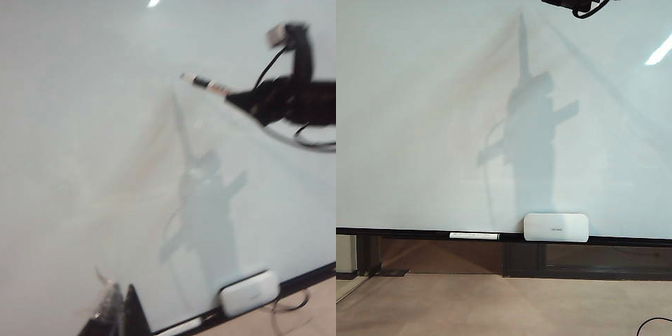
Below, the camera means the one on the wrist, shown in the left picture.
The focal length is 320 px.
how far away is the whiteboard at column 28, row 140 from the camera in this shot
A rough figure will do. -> 50 cm
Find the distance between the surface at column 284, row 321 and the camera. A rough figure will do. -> 149 cm
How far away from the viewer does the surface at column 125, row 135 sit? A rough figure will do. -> 55 cm
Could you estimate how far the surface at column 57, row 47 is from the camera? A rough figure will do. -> 49 cm
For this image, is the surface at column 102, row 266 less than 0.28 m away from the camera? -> No
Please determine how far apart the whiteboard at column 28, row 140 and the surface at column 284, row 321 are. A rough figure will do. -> 145 cm
